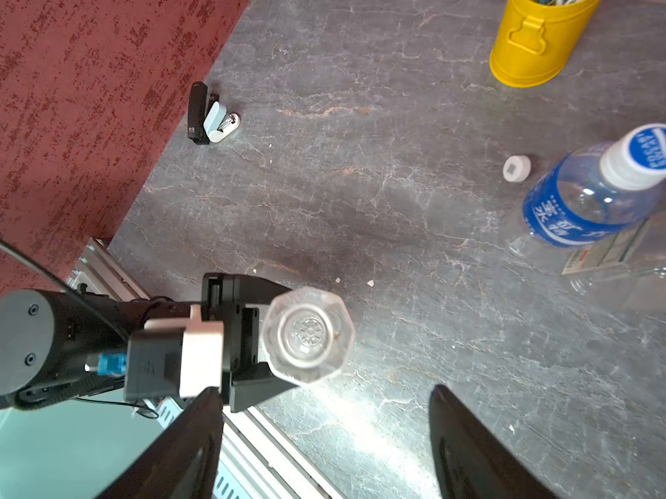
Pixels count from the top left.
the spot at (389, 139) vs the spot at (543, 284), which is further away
spot at (389, 139)
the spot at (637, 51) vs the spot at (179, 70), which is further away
spot at (179, 70)
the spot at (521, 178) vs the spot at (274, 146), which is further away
spot at (274, 146)
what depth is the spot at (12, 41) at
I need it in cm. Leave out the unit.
37.7
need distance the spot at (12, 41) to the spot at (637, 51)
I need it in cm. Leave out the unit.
84.3
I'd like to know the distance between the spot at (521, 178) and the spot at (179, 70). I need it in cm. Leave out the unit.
66.9
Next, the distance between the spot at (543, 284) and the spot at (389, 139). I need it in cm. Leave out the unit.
27.2
